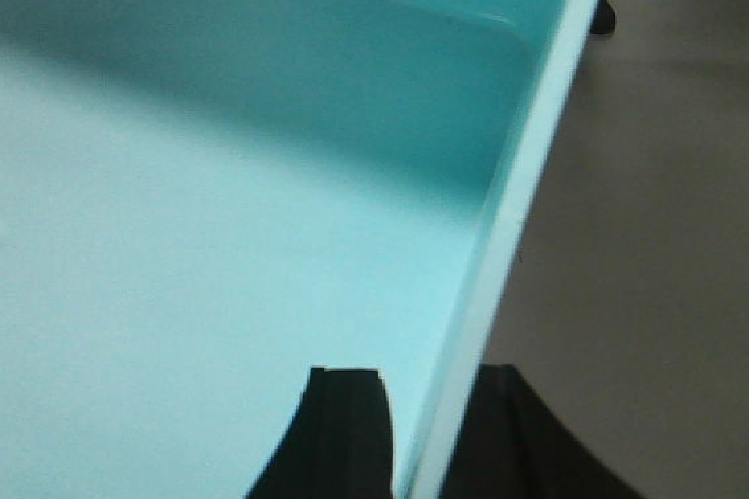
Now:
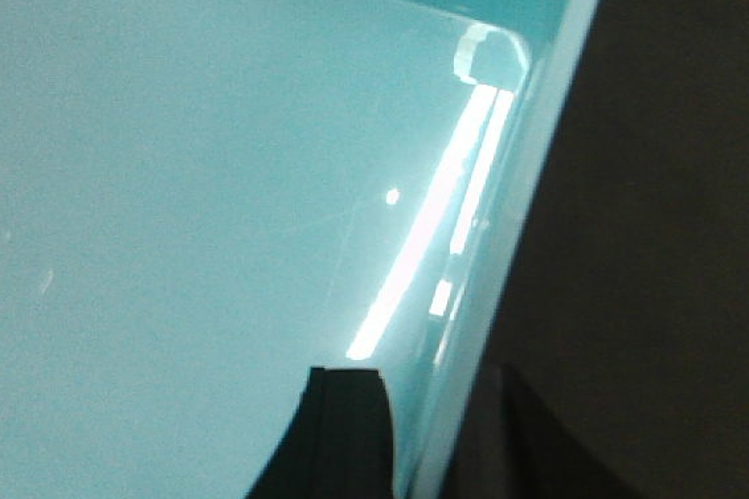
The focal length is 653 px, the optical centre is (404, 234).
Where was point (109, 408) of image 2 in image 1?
[123, 407]
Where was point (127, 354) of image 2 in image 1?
[141, 354]
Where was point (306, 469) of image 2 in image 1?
on the gripper
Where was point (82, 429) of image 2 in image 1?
[97, 428]
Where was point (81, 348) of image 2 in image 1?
[96, 349]
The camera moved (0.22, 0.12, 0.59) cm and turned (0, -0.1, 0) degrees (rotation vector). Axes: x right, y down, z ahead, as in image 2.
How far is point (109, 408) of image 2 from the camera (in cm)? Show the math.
Match in image 1: (123, 407)
Lens distortion: small
Corrected for the turn = (123, 407) rotated by (0, 0.1, 0) degrees = (124, 407)
Disparity in x = 124 - 109 = 15 px
Pixels from centre = 124 - 404 = -280 px
Depth = (focal length * move right - pixels from centre * move ahead) / disparity = (653 * 0.22 - (-280) * 0.59) / 15 = (143.66 - (-165.2)) / 15 = 308.86 / 15 = 20.6 cm
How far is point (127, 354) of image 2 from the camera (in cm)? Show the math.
Match in image 1: (141, 354)
Lens distortion: small
Corrected for the turn = (141, 354) rotated by (0, 0.1, 0) degrees = (142, 354)
Disparity in x = 142 - 127 = 15 px
Pixels from centre = 142 - 404 = -262 px
Depth = (focal length * move right - pixels from centre * move ahead) / disparity = (653 * 0.22 - (-262) * 0.59) / 15 = (143.66 - (-154.58)) / 15 = 298.24 / 15 = 19.9 cm
